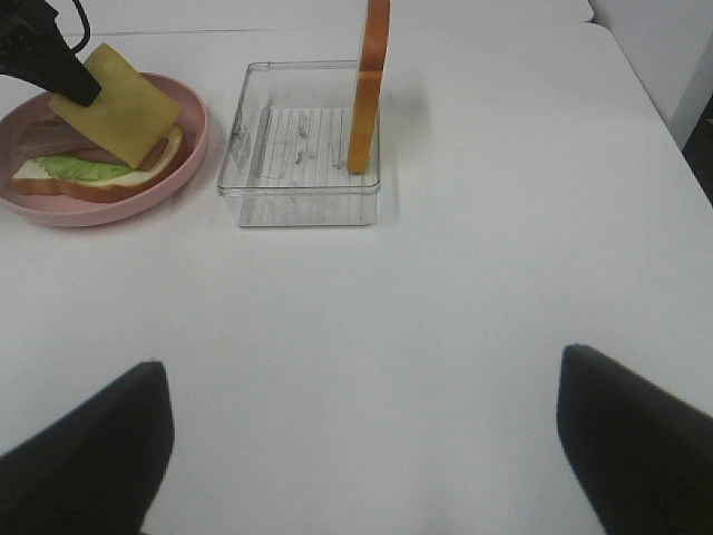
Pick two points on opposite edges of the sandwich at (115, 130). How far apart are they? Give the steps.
Actual size ≈ 12.5 cm
Endpoints: (63, 193), (153, 86)
Size in pixels = √((153 - 63)² + (193 - 86)²) = 140 px
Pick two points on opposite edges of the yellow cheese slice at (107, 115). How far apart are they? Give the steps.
Actual size ≈ 7.2 cm
Endpoints: (89, 137), (141, 76)
Size in pixels = √((141 - 89)² + (137 - 76)²) = 80 px
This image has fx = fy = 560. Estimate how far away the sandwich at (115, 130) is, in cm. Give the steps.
Distance = focal length · actual size / size in pixels = 560 · 12.5 / 140 = 50.0 cm
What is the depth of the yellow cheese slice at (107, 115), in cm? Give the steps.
Distance = focal length · actual size / size in pixels = 560 · 7.2 / 80 = 50.4 cm
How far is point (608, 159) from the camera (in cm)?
52.0
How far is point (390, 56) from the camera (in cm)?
64.8
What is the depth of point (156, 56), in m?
0.664
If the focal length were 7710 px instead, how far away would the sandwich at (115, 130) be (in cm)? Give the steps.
Distance = focal length · actual size / size in pixels = 7710 · 12.5 / 140 = 688.4 cm
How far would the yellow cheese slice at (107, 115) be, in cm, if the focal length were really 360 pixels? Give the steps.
Distance = focal length · actual size / size in pixels = 360 · 7.2 / 80 = 32.4 cm
